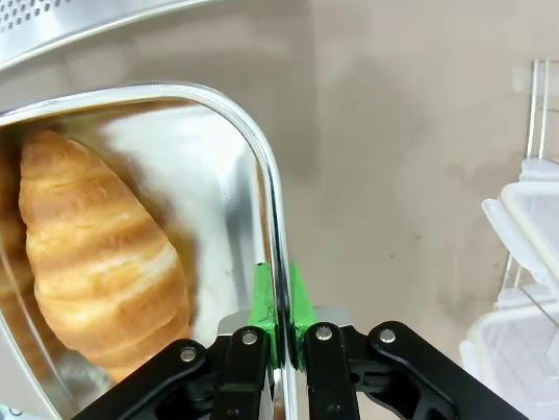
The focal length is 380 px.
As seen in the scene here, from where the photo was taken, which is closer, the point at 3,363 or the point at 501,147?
the point at 501,147

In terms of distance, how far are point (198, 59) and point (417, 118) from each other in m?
0.167

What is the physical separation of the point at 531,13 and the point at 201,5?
0.848 feet

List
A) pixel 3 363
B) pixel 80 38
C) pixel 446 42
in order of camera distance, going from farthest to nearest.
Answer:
pixel 3 363 > pixel 80 38 > pixel 446 42

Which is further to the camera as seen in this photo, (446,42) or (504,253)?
(504,253)

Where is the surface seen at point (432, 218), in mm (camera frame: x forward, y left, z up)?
(277, -119, -7)

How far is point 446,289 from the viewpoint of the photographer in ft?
0.961

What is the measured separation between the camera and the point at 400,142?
26.4cm

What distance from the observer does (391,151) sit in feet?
0.874

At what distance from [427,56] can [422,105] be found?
0.037 m

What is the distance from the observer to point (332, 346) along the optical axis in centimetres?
9.9

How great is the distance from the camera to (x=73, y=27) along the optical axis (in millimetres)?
259

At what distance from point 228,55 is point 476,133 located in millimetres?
194

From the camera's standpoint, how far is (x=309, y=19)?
245 millimetres

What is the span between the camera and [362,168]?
272 millimetres

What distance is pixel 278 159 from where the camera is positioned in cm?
27.6

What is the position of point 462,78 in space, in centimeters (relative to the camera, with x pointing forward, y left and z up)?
(24.6, -13.5, 9.7)

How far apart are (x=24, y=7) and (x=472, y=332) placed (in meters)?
0.511

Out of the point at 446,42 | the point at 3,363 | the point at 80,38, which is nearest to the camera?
the point at 446,42

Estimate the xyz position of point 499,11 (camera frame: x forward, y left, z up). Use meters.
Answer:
(0.227, -0.167, 0.152)

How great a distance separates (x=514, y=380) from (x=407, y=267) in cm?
19.8

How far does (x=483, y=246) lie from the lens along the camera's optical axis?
280mm

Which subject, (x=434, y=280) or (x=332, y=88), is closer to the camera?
(x=332, y=88)
